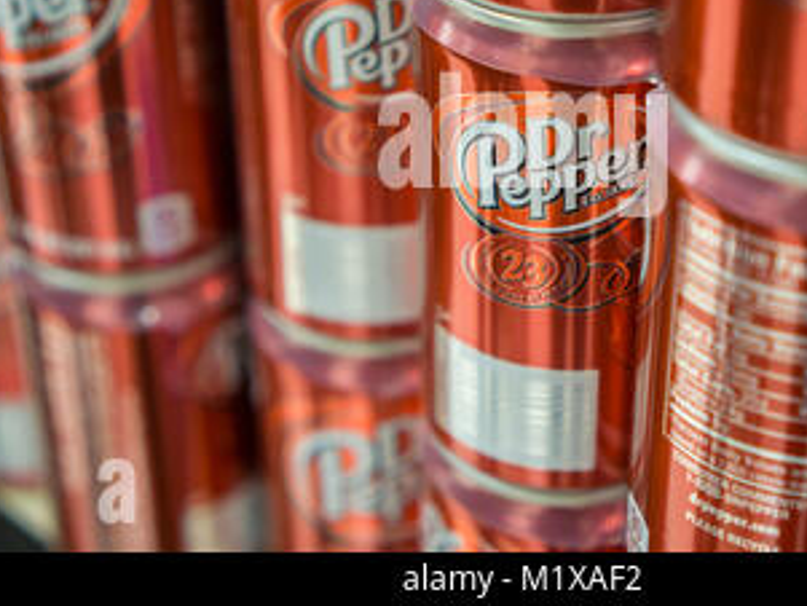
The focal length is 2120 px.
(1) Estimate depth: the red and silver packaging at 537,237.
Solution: 43.5 centimeters
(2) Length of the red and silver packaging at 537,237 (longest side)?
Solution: 9.6 centimeters
